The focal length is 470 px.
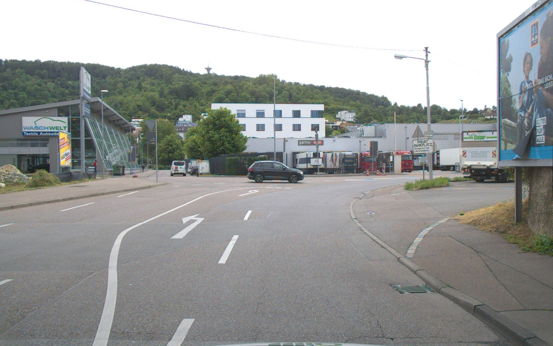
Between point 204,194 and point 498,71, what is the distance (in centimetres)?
1678

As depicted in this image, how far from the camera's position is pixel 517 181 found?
9.51 m

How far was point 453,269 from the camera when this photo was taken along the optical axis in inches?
268

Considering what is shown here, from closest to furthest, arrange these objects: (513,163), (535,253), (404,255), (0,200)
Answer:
(535,253) → (404,255) → (513,163) → (0,200)

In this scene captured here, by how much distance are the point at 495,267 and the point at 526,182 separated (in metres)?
4.09

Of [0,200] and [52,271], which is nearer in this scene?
[52,271]

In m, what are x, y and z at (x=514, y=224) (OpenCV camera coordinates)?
(4.77, 1.05, 9.51)

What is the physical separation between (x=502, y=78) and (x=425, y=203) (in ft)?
27.4

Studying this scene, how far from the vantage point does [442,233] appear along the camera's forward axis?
1009 cm

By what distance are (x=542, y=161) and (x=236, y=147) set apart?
55.3 meters

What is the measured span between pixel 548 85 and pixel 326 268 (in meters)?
4.94

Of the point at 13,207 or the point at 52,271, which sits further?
the point at 13,207

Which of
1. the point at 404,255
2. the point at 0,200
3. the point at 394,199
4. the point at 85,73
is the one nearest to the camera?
the point at 404,255

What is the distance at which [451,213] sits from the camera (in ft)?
47.3

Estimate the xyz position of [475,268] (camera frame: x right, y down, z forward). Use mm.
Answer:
(2853, 1377, 6817)

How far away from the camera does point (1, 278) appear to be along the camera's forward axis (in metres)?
6.25

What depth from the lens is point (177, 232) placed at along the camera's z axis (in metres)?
10.7

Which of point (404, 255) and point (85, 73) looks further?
point (85, 73)

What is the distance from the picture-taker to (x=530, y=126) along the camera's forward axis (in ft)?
29.1

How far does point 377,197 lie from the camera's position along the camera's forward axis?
74.9 feet

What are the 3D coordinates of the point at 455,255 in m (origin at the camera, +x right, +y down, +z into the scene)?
(2.93, 1.36, 7.80)

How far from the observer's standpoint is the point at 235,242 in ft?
30.8

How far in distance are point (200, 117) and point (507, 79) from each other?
5569cm
